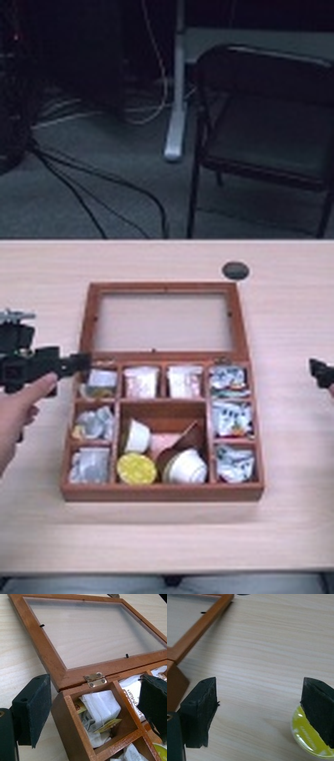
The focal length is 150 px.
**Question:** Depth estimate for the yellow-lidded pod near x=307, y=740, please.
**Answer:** Approximately 134 millimetres.

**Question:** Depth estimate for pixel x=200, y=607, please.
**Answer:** Approximately 294 millimetres.

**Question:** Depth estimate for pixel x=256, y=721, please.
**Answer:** Approximately 182 millimetres.

